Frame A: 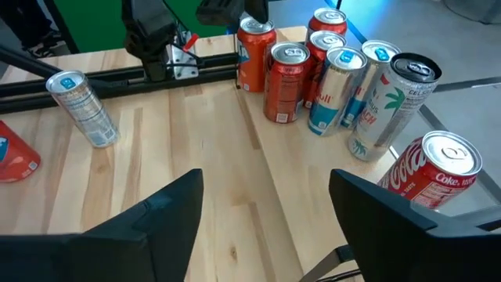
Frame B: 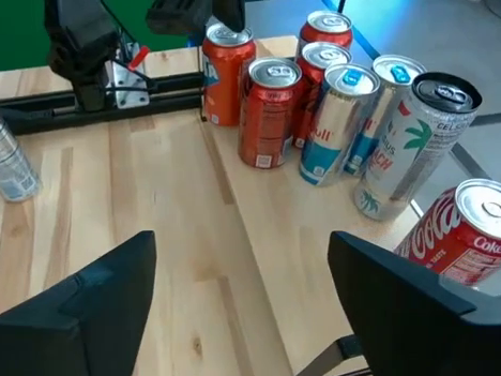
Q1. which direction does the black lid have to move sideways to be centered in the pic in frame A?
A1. left

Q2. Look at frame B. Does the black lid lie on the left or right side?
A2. right

